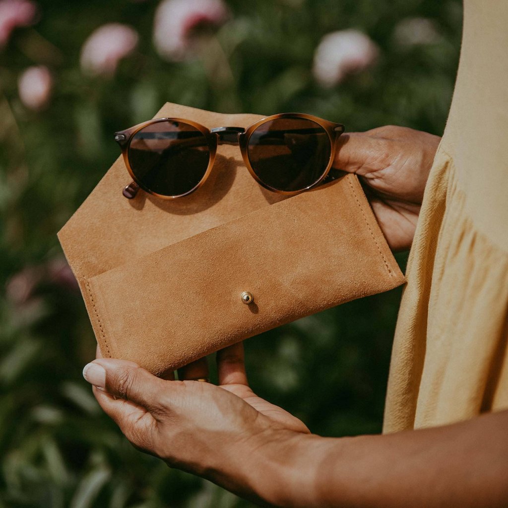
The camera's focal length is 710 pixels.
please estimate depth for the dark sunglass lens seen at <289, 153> 44.3 cm
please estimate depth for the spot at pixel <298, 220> 42.8 cm
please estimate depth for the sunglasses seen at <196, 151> 44.3 cm
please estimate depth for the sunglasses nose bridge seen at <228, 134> 44.7 cm
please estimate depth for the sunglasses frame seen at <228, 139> 44.8 cm
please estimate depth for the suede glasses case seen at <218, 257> 42.3 cm
